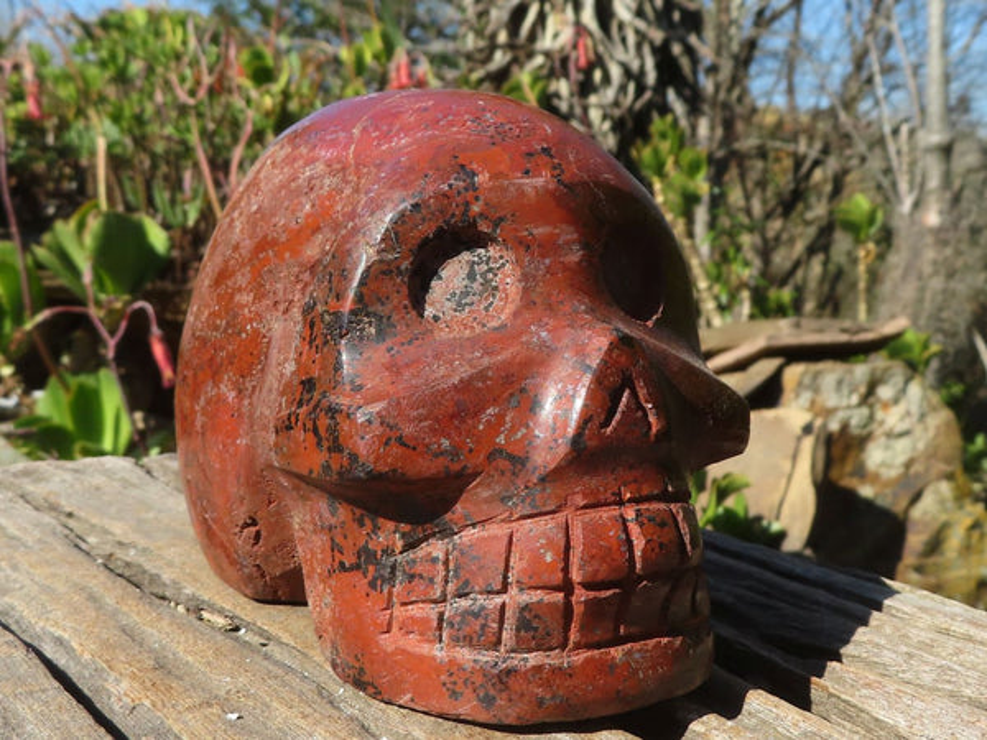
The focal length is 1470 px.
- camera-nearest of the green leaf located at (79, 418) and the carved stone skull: the carved stone skull
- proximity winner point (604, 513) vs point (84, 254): point (604, 513)
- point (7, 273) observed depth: 23.7 inches
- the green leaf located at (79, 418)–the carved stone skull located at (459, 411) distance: 13.2 inches
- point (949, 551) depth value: 25.7 inches
